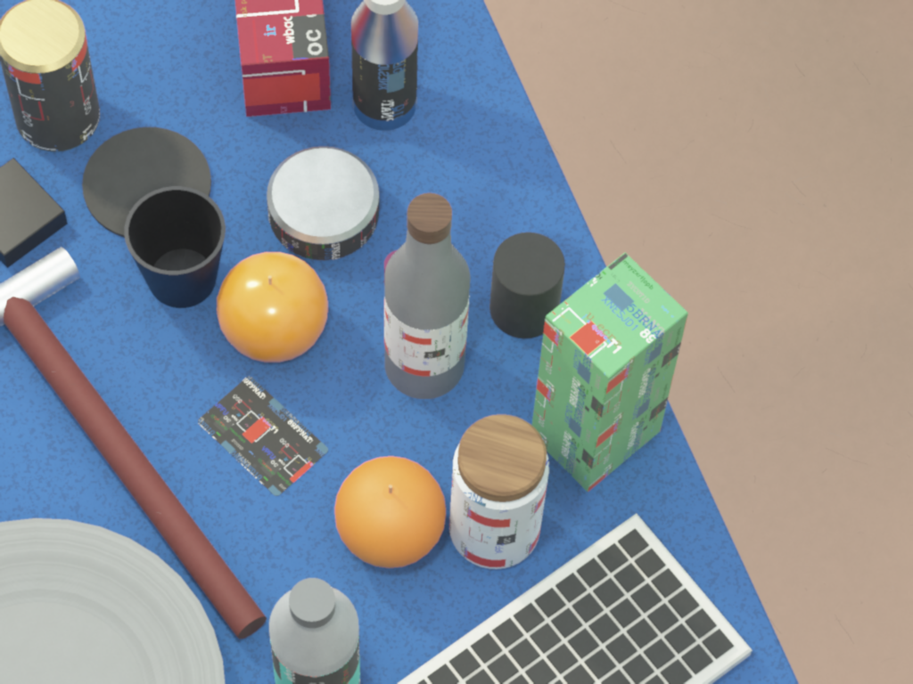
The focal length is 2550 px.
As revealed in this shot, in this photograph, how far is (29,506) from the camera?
6.055ft

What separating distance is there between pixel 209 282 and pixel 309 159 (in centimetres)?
12.7

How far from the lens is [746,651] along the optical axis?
1797mm

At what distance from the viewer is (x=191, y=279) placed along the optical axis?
1863 millimetres

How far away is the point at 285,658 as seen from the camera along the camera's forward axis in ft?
5.513

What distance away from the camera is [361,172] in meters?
1.936

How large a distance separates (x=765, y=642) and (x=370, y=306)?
0.389 m

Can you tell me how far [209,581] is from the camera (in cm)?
179.8

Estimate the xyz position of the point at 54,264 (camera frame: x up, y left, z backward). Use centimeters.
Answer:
(5.8, 30.0, -190.4)

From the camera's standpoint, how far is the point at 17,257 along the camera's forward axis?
1.929 metres

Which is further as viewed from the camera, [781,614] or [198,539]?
[781,614]

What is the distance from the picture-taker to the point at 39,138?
195.7 centimetres

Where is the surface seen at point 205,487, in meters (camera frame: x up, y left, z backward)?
(-0.106, 0.183, -1.856)

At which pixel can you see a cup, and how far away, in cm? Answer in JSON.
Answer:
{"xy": [176, 244], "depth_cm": 193.2}

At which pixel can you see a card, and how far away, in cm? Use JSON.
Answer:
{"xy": [263, 435], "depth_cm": 187.4}

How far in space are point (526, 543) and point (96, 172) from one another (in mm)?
456

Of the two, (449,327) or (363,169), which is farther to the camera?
(363,169)

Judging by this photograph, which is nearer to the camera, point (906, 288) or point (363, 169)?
point (363, 169)

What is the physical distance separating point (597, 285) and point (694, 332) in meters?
1.070
